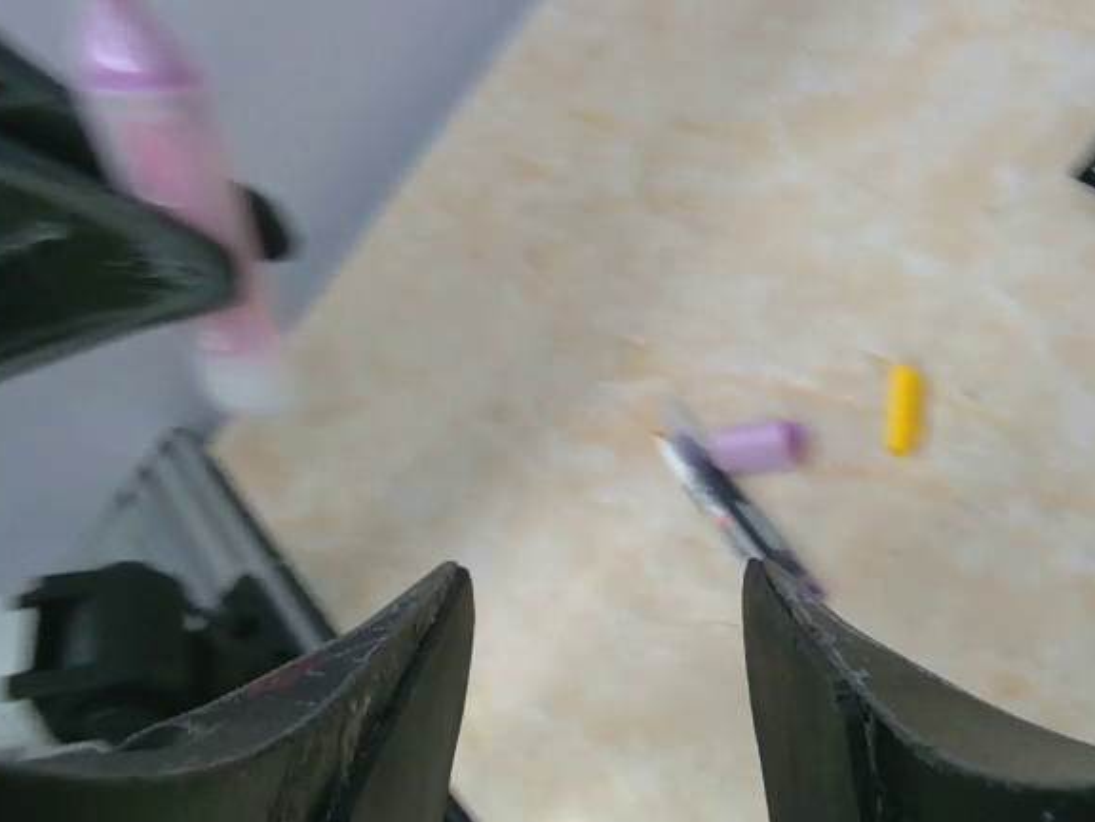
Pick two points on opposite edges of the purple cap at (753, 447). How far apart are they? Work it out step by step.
Physical size ≈ 4.8 cm
Edge pixels: (709, 452), (808, 442)
Size in pixels = √((808 - 709)² + (452 - 442)²) = 100 px
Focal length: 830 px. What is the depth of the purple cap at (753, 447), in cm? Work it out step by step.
Depth = focal length · physical size / size in pixels = 830 · 4.8 / 100 = 39.8 cm
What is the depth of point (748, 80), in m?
0.518
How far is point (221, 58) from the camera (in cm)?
60.3
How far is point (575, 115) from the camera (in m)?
0.594
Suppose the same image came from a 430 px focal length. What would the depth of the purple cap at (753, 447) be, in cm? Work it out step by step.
Depth = focal length · physical size / size in pixels = 430 · 4.8 / 100 = 20.6 cm
